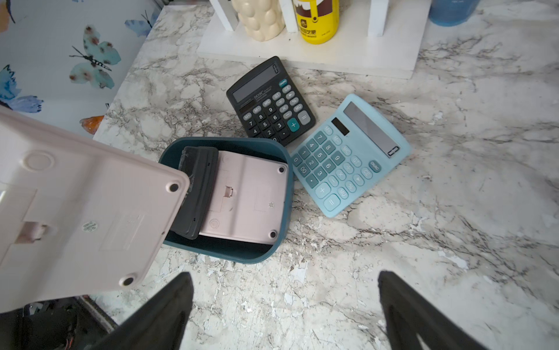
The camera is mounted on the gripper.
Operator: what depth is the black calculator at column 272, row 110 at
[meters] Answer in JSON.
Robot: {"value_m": 0.352}
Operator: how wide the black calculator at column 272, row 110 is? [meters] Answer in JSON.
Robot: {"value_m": 0.117}
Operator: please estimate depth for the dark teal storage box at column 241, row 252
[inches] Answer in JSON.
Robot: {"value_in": 10.5}
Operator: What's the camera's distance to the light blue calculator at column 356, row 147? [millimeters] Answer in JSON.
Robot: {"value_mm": 292}
